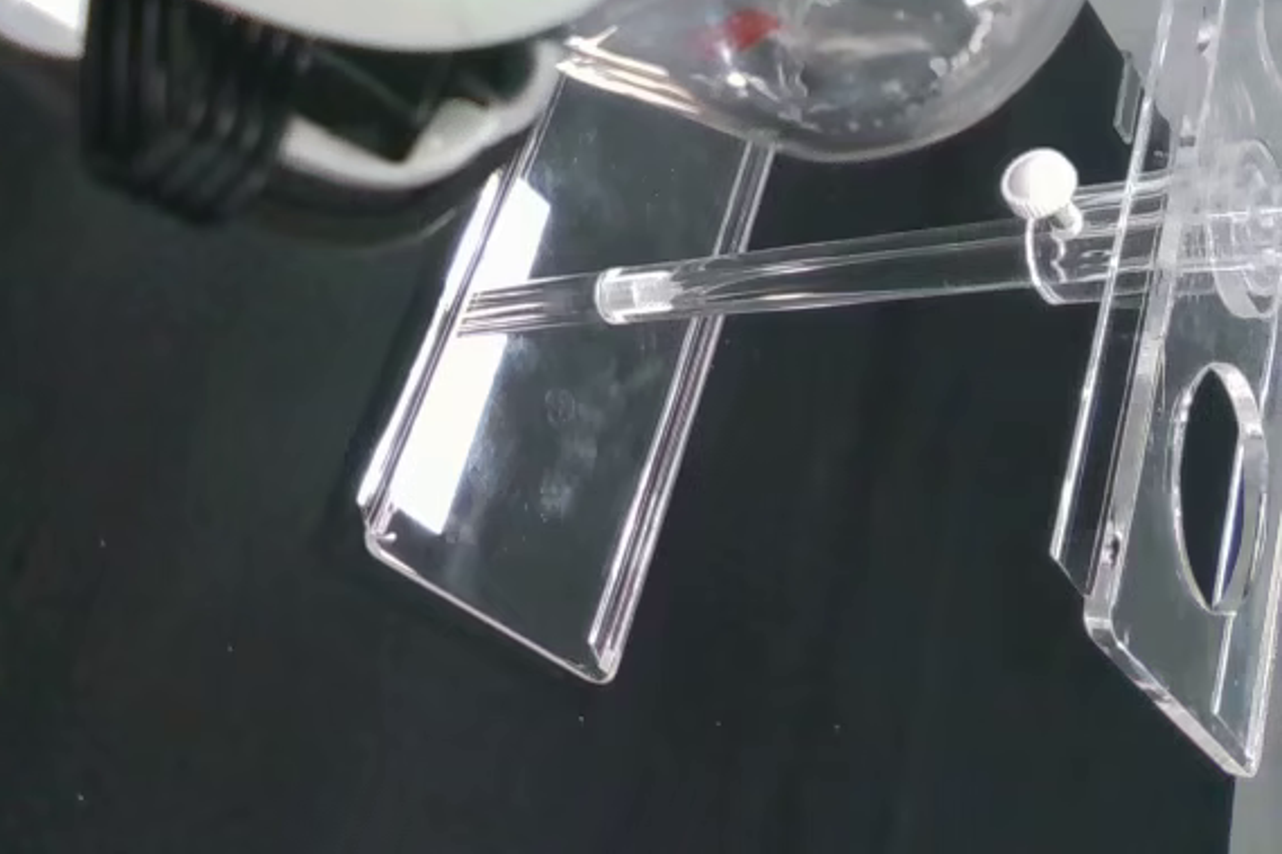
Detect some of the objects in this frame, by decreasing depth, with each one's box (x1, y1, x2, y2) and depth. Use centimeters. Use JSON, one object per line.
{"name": "clear glass tube", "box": [460, 183, 1257, 336], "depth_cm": 28.3}
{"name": "white plastic screw", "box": [1000, 149, 1084, 234], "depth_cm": 26.8}

